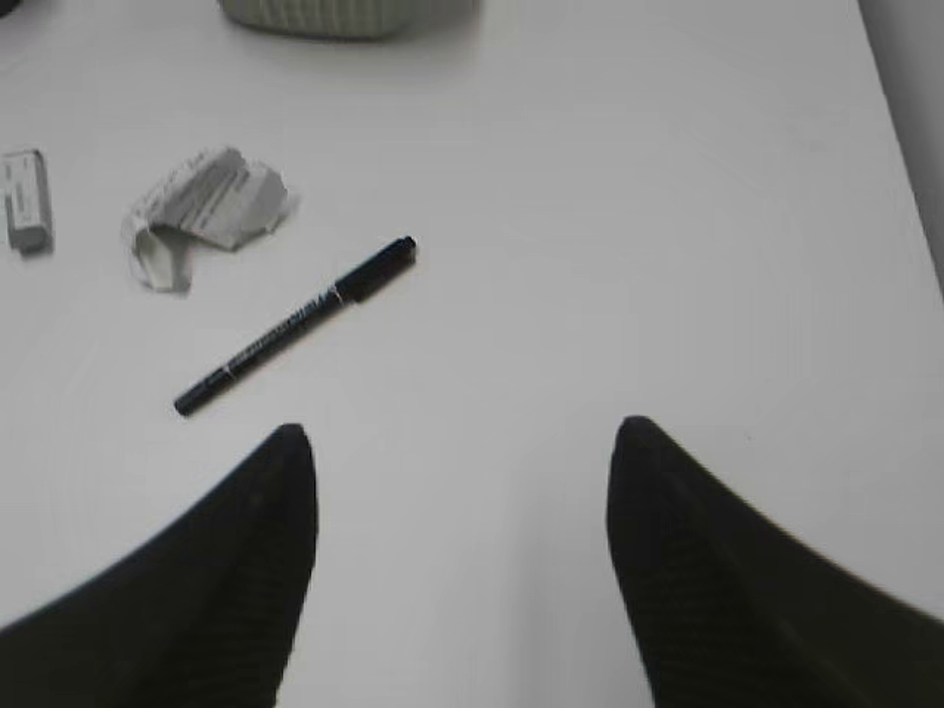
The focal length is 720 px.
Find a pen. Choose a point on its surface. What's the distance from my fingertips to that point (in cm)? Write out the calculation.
Where the fingertips would meet: at (467, 478), depth ≈ 12.1 cm
Pen: at (297, 326), depth ≈ 34.8 cm
Ahead = object depth - fingertip depth = 34.8 - 12.1 = 22.7 cm
Right of the fingertips ≈ -8.4 cm
Down from the fingertips ≈ -2.5 cm
Total distance = √(ahead² + right² + down²) = √(22.7² + (-8.4)² + (-2.5)²) = 24.3 cm
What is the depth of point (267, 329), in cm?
35.4
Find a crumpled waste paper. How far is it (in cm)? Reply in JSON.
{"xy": [199, 204], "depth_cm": 35.1}
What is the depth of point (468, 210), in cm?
39.2
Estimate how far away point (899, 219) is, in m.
0.411
